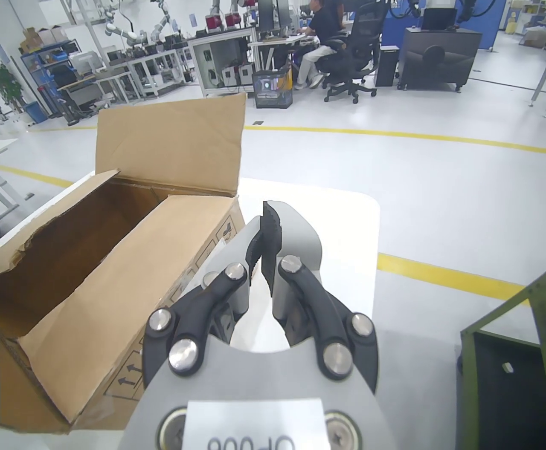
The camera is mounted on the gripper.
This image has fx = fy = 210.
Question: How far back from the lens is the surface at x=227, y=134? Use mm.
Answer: 249 mm

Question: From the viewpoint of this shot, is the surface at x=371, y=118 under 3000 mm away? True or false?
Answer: true

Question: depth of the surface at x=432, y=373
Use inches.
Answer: 25.9 in

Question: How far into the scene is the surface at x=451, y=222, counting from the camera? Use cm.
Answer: 107.6 cm

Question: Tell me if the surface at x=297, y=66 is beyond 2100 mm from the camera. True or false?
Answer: true

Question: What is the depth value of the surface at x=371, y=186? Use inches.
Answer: 54.3 in

